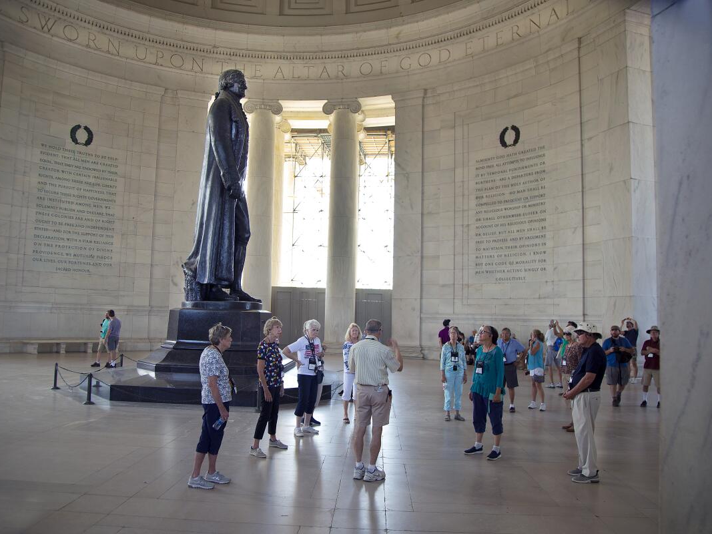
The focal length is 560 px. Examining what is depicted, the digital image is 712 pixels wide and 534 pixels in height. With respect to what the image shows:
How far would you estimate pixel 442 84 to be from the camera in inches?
748

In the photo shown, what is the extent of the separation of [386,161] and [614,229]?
19.1 m

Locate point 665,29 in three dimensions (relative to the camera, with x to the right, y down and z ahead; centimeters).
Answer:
(179, -138, 330)

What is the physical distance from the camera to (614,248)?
46.5 ft

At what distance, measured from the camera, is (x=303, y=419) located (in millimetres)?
7449

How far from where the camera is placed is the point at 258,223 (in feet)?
64.3

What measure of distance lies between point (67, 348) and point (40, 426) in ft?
35.2

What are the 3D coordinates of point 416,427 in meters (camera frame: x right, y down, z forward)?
(0.81, 2.18, 7.65)

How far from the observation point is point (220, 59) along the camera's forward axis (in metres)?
19.9

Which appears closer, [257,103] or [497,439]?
[497,439]

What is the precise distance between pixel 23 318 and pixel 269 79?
37.3 ft

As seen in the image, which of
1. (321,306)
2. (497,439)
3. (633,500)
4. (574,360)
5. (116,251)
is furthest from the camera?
(321,306)

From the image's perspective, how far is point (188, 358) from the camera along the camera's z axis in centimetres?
901

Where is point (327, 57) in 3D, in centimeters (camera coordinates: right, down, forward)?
(-101, -755, 2017)

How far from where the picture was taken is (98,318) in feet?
58.5

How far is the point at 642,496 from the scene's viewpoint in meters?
4.97

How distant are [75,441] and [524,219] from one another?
1372 cm

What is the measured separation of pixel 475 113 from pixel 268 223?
7922 millimetres

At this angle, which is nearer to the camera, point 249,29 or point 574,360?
point 574,360

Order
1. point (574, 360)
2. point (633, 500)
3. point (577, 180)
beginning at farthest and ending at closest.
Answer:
point (577, 180) → point (574, 360) → point (633, 500)

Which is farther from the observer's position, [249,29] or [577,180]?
[249,29]

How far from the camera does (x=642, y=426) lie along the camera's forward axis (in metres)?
8.19

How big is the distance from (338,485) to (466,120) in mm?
15551
